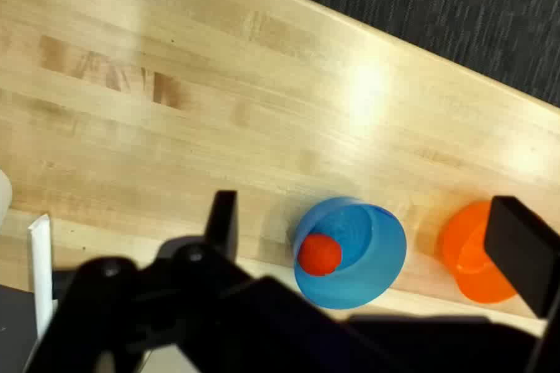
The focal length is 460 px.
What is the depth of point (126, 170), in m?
0.417
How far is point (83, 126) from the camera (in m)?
0.396
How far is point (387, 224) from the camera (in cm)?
47.6
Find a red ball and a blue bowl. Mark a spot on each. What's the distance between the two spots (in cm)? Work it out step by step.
Red ball: at (320, 254), depth ≈ 44.7 cm
Blue bowl: at (373, 271), depth ≈ 49.7 cm
Offset across the image ≈ 6.9 cm
Depth offset = 49.7 - 44.7 = 5.0 cm
Straight-line distance = sqrt(offset across the image^2 + depth offset^2) = sqrt(6.9^2 + 5.0^2) = 8.5 cm
